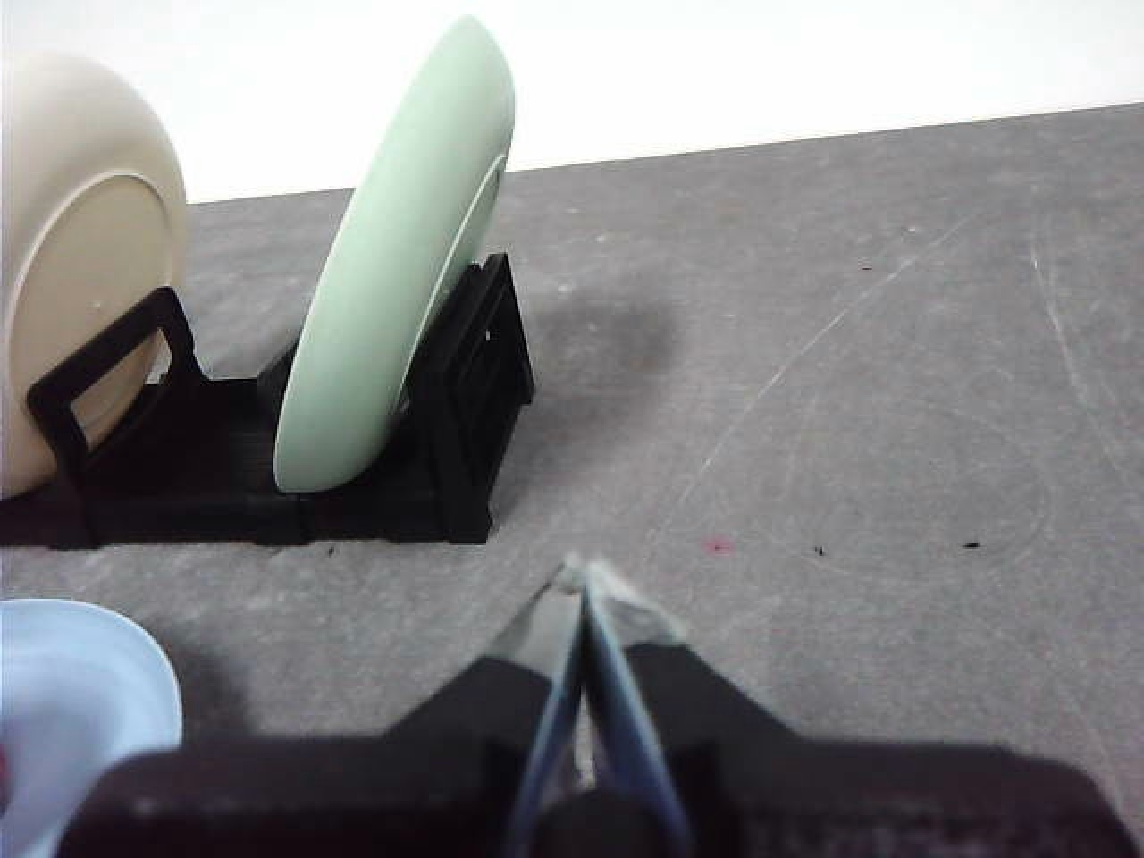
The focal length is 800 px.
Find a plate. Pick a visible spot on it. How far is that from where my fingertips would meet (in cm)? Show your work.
Where the fingertips would meet: at (585, 582), depth ≈ 13.4 cm
Plate: at (415, 222), depth ≈ 24.3 cm
Forward = object depth − fingertip depth = 24.3 − 13.4 = 10.9 cm
Right of the fingertips ≈ -5.1 cm
Down from the fingertips ≈ -8.7 cm
Total distance = √(forward² + right² + down²) = √(10.9² + (-5.1)² + (-8.7)²) = 14.8 cm
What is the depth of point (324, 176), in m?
0.788
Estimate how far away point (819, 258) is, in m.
0.504
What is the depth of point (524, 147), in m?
0.747
